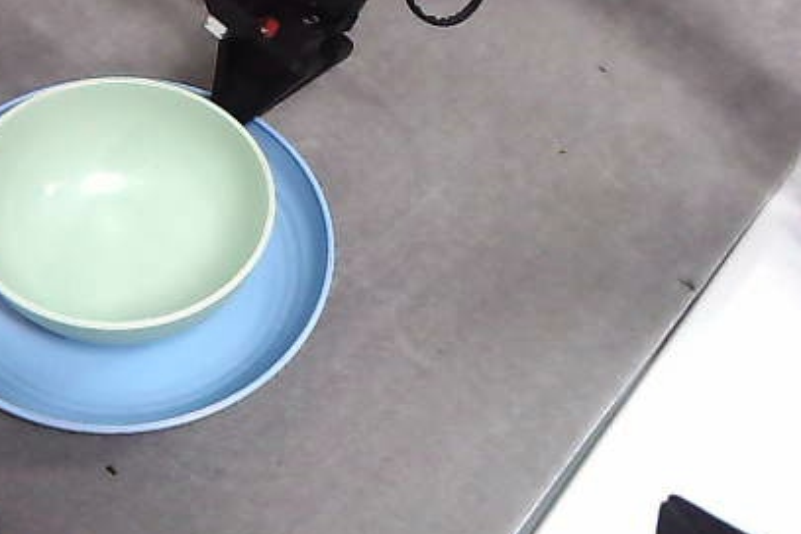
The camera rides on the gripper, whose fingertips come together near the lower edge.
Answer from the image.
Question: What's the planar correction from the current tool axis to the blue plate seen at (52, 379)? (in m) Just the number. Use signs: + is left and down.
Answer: (0.126, 0.098)

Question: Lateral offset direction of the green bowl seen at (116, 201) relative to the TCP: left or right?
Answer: left

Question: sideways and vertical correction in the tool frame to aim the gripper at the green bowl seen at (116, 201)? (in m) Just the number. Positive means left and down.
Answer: (0.112, 0.037)

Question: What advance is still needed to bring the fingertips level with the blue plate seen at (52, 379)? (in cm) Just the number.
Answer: 25.9

